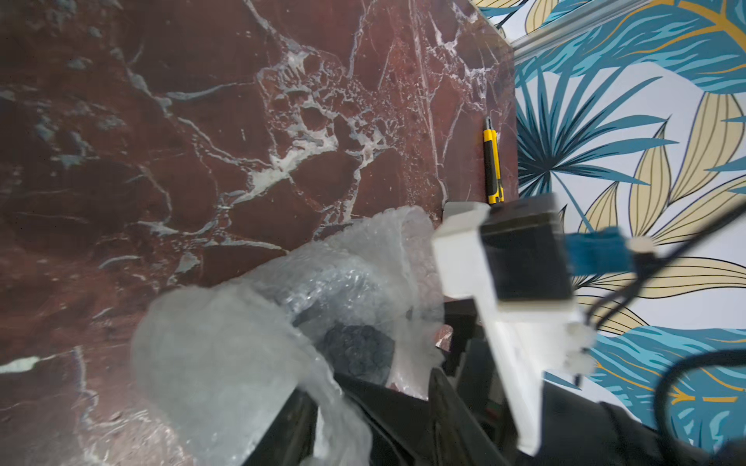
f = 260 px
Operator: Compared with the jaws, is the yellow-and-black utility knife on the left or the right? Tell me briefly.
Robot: Right, no doubt.
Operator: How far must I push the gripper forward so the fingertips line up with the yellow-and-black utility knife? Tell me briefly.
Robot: Roughly 38.0cm.
